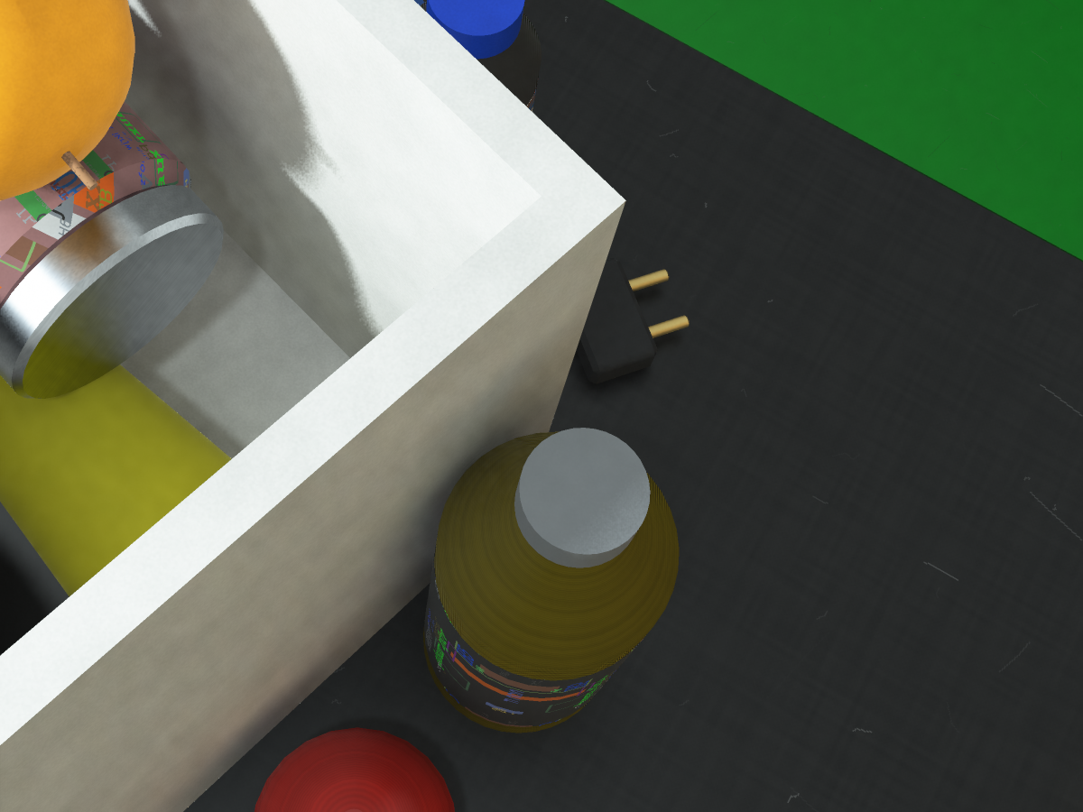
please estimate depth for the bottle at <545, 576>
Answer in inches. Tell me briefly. Somewhere near 14.5 inches.
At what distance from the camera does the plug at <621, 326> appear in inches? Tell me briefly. The camera is 21.3 inches from the plug at <621, 326>.
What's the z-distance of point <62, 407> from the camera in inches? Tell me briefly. The camera is 17.9 inches from point <62, 407>.
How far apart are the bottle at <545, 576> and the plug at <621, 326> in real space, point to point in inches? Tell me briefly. 7.4 inches or so.
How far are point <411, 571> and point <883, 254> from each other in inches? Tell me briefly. Best guess: 8.8 inches.
